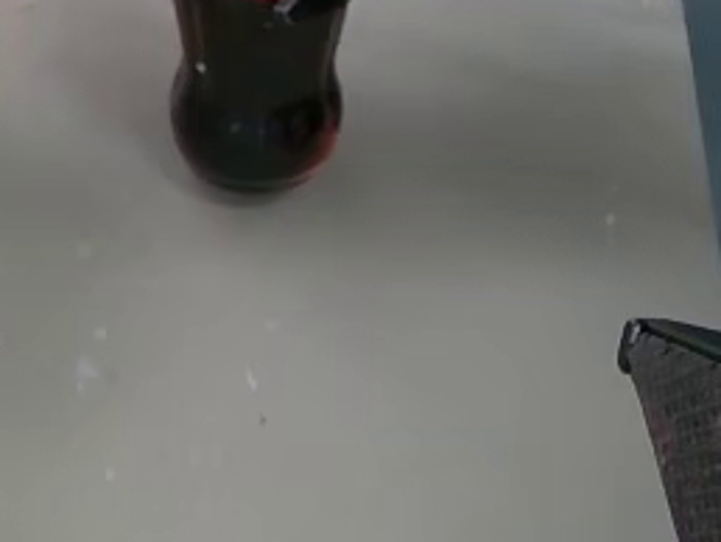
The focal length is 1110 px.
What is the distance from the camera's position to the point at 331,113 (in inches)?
13.99

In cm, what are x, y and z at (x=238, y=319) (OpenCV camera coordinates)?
(-3.7, 1.5, 33.4)

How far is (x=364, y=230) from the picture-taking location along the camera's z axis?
0.37 meters

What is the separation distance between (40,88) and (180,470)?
148 millimetres

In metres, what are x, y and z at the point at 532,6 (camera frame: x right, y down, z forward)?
(0.066, -0.105, 0.458)

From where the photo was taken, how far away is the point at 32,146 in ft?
1.16

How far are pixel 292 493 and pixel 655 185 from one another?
0.18 meters

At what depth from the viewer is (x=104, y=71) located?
379 mm

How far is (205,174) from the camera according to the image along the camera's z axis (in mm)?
350

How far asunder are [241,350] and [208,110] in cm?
7.4

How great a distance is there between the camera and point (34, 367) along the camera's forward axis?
307 mm

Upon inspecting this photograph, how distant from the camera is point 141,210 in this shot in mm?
349

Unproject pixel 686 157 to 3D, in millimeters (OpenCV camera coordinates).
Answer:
(115, -41, 425)

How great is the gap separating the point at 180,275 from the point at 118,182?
4.0 centimetres

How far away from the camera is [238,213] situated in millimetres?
357

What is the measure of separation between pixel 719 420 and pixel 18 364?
0.809ft

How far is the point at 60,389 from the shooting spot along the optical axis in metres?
0.31
